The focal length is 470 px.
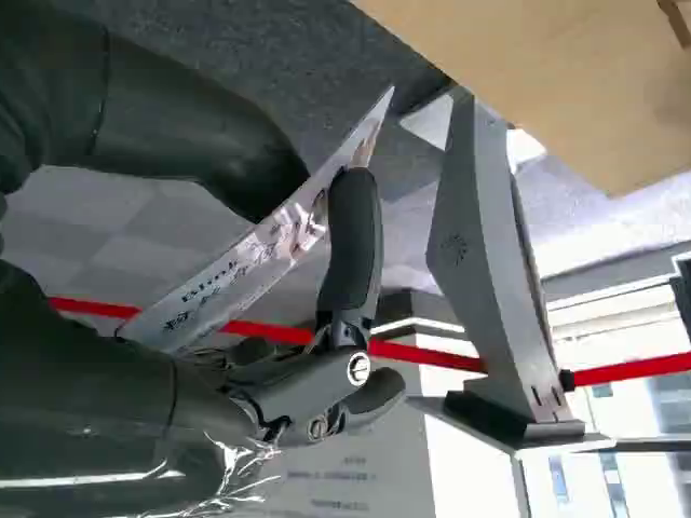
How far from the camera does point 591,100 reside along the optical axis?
14.97 inches

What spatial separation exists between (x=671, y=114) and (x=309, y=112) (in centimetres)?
125.4

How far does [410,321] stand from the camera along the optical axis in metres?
3.310

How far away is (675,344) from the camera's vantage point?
9.987 feet

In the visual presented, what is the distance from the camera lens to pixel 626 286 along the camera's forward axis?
120.74 inches

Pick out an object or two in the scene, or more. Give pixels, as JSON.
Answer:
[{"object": "card", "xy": [255, 254]}]

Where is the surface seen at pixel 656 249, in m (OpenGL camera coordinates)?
(1.959, 0.058, -3.010)

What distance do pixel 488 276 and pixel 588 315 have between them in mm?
2564

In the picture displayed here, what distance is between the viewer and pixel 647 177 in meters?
0.509

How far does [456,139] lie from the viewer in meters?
1.413

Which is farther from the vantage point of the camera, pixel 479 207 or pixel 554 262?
pixel 554 262

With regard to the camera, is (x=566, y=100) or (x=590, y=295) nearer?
(x=566, y=100)

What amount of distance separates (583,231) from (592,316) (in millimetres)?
1024

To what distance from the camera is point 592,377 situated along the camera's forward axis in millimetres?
1347

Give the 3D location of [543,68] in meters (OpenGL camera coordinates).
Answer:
(0.142, 0.137, -0.342)

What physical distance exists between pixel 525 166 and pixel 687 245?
5.590ft

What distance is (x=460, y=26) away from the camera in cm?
30.1

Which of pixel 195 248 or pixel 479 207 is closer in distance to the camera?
pixel 479 207
